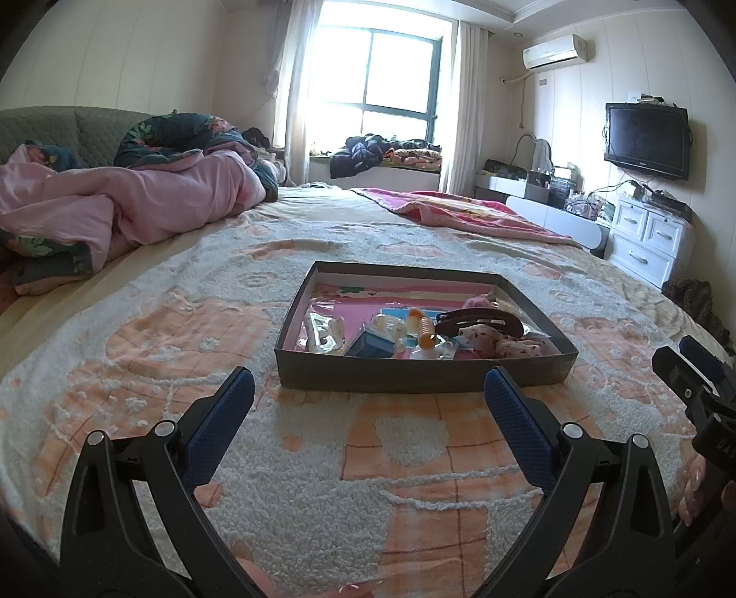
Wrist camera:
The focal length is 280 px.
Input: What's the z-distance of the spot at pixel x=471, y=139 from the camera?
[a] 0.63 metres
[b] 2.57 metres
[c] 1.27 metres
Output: [b]
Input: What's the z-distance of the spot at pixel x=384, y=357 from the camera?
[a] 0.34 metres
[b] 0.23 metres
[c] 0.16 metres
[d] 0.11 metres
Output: [b]
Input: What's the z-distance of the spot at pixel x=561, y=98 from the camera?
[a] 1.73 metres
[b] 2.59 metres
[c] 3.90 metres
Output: [a]
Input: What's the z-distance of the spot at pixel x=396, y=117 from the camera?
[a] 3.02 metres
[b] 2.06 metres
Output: [a]
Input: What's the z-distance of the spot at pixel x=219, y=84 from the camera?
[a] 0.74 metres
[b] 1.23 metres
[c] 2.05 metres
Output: [c]
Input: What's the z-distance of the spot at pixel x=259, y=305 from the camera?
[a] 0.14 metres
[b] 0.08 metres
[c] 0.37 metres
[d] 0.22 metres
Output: [c]
